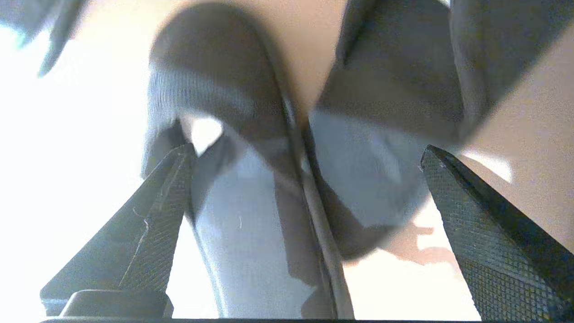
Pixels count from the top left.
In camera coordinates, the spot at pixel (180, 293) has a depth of 27 centimeters.
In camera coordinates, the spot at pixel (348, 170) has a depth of 21 centimeters.
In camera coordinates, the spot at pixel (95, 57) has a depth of 26 centimeters.
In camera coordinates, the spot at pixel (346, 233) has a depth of 22 centimeters.
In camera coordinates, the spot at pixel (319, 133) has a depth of 21 centimeters.
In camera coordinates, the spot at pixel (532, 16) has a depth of 15 centimeters.
